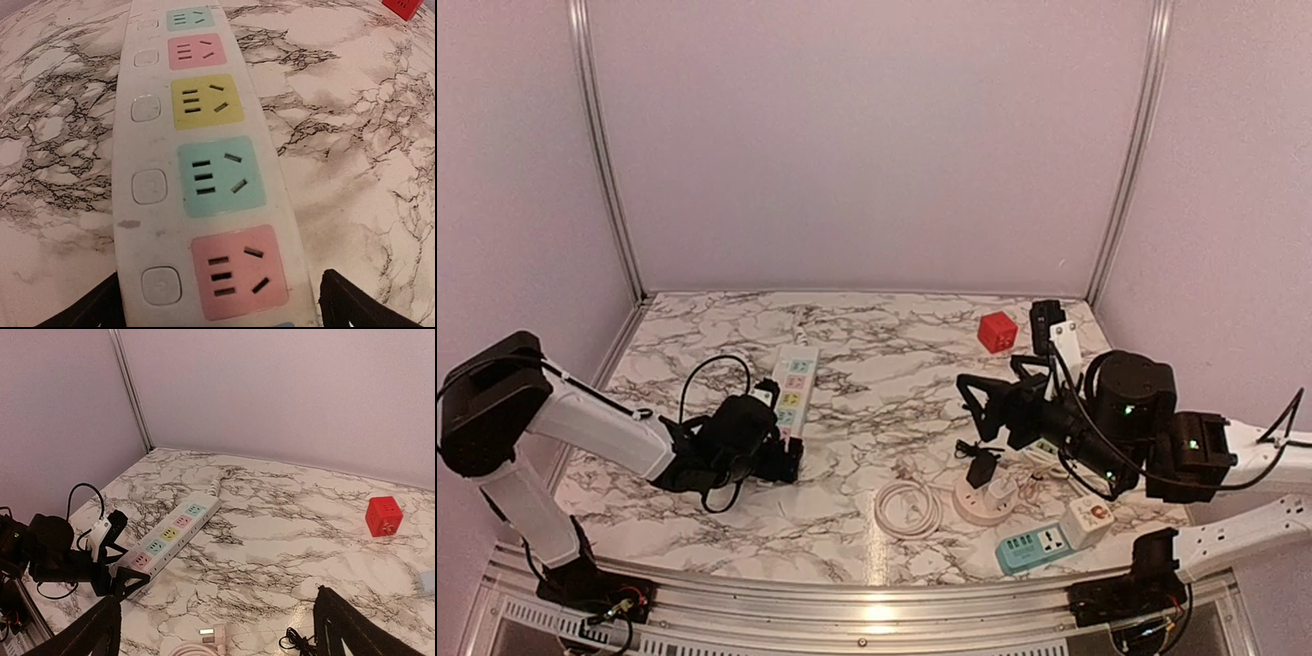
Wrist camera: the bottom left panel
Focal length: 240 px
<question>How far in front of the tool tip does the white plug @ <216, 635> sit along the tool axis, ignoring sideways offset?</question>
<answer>11.2 cm</answer>
